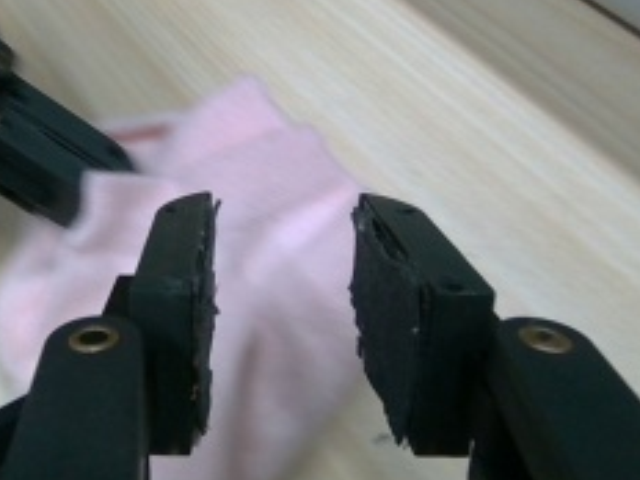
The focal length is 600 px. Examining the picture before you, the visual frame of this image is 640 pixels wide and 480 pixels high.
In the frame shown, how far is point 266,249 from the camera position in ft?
0.45

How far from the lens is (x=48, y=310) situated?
5.86 inches

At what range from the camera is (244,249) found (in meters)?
0.14

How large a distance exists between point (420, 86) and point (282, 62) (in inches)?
1.76

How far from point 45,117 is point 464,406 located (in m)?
0.12

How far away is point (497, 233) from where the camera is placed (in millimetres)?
174

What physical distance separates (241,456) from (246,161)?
72 mm

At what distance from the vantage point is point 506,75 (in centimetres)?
19.4

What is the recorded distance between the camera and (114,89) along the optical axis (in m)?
0.19

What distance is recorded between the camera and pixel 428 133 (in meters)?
0.18

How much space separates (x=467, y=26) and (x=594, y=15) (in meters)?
0.04

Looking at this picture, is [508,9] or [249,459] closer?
[249,459]

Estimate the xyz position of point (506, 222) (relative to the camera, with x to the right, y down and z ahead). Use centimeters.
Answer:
(5.1, -0.5, 17.5)

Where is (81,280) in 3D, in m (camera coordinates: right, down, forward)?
(-0.060, 0.010, 0.145)

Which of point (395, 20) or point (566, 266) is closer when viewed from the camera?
point (566, 266)

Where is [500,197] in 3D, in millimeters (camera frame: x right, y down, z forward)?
(50, -12, 178)

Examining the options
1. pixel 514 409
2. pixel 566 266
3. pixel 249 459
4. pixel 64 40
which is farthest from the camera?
pixel 64 40

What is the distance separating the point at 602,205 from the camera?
178mm

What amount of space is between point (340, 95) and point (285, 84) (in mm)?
18

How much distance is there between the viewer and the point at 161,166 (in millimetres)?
165

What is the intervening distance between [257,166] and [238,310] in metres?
0.04

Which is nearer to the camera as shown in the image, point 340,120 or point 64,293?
point 64,293

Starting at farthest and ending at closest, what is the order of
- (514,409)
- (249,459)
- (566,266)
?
(566,266)
(249,459)
(514,409)
